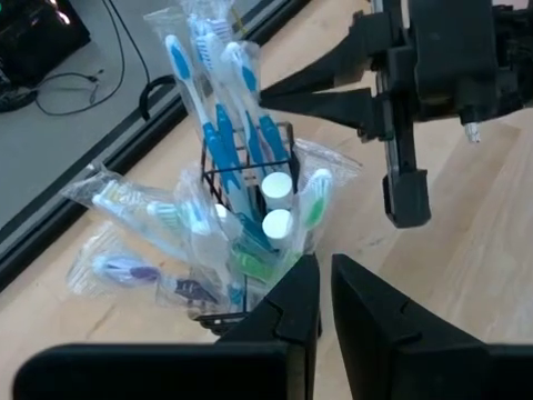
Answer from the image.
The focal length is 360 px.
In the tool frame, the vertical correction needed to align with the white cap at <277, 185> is 2.0 cm down.
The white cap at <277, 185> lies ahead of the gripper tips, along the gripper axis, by 15.0 cm.
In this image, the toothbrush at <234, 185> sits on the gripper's left.
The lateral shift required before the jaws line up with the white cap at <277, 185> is 1.9 cm to the left.
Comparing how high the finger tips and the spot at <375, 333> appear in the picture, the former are higher.
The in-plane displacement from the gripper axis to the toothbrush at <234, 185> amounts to 5.2 cm to the left and 2.6 cm down.
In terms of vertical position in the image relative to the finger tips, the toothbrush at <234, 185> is further up.
